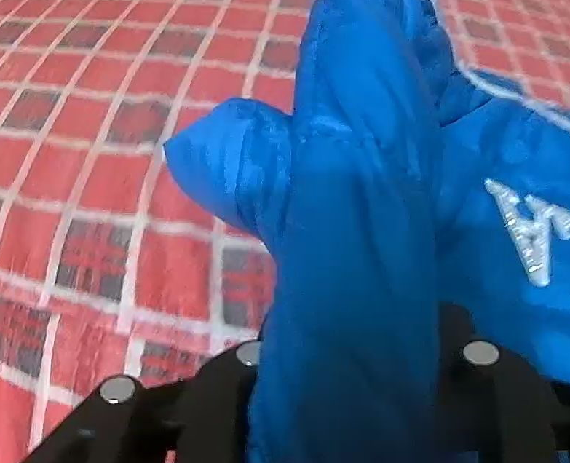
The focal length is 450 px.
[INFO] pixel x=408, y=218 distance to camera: 104 millimeters
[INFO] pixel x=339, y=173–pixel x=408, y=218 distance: 20 millimeters
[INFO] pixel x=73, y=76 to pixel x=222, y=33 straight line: 132 millimeters
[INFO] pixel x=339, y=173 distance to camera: 110 millimeters
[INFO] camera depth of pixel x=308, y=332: 84 millimeters
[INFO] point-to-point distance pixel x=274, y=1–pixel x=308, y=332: 389 millimeters
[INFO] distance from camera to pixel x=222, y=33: 353 millimeters
